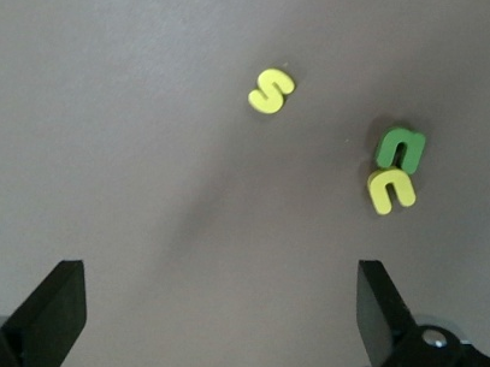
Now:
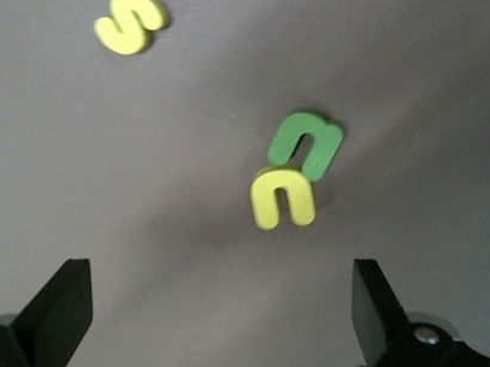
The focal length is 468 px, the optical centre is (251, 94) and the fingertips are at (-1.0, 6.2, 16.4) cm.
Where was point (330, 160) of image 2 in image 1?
[420, 157]
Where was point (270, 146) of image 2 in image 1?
[377, 156]
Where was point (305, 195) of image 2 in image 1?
[406, 185]
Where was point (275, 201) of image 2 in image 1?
[387, 193]
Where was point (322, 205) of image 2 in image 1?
[418, 189]
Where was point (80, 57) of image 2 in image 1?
[239, 119]
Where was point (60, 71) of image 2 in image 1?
[225, 132]
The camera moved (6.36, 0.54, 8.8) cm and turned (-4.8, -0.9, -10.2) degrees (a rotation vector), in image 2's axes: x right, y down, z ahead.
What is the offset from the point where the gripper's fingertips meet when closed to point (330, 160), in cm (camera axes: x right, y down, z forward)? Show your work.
Match in image 1: (420, 157)
Lens distortion: small
Corrected for the turn = (420, 157) rotated by (4.8, 0.9, 10.2) degrees = (416, 147)
Shift in x = 416 - 330 = 86 px
Pixels from centre = 416 - 251 = 165 px
Depth = (focal length · move right - pixels from centre · move ahead) / shift = (468 · 6.36 - 165 · 8.8) / 86 = (2976.48 - 1452) / 86 = 1524.48 / 86 = 17.7 cm
Right of the camera = (x - centre x) · depth / focal length = (330 - 251) · 17.7 / 468 = 3.0 cm
Down from the camera = (y - centre y) · depth / focal length = (160 - 94) · 17.7 / 468 = 2.5 cm
Offset = (right, down, depth) - fingertips = (3.0, 2.5, 17.7) - (-1.0, 6.2, 16.4) = (4.0, -3.7, 1.3) cm
Between the fingers? no
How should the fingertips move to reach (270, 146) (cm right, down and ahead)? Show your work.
Match in image 1: (377, 156)
Lens distortion: small
Corrected for the turn = (377, 156) rotated by (4.8, 0.9, 10.2) degrees = (374, 139)
Shift in x = 374 - 270 = 104 px
Pixels from centre = 374 - 251 = 123 px
Depth = (focal length · move right - pixels from centre · move ahead) / shift = (468 · 6.36 - 123 · 8.8) / 104 = (2976.48 - 1082.4) / 104 = 1894.08 / 104 = 18.2 cm
Right of the camera = (x - centre x) · depth / focal length = (270 - 251) · 18.2 / 468 = 0.7 cm
Down from the camera = (y - centre y) · depth / focal length = (146 - 94) · 18.2 / 468 = 2.0 cm
Offset = (right, down, depth) - fingertips = (0.7, 2.0, 18.2) - (-1.0, 6.2, 16.4) = (1.7, -4.2, 1.8) cm
Between the fingers? no
